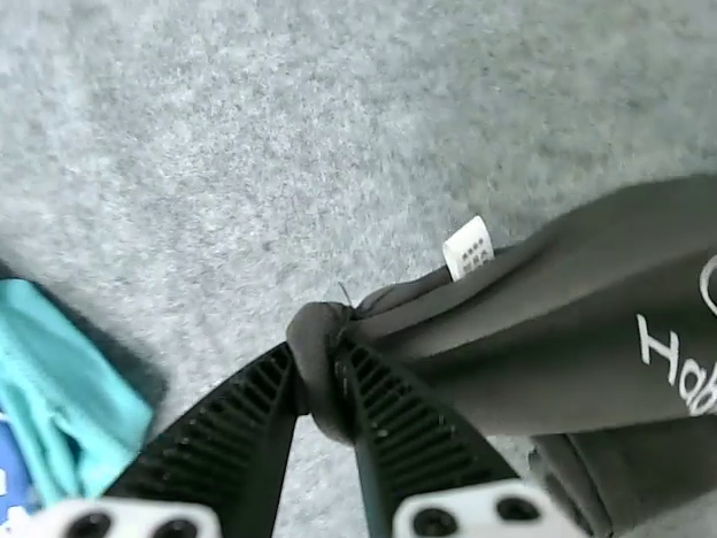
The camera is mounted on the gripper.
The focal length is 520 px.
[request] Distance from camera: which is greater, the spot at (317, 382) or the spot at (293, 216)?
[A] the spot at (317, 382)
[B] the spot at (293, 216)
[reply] B
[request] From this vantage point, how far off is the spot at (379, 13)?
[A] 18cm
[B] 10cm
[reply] A
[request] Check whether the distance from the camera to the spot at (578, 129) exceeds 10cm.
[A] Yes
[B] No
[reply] A
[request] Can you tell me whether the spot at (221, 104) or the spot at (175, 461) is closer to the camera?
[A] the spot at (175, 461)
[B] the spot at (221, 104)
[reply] A
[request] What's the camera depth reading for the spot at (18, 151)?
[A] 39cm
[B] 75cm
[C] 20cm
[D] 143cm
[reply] C
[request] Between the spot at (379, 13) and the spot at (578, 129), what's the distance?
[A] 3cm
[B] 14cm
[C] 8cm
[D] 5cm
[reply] C
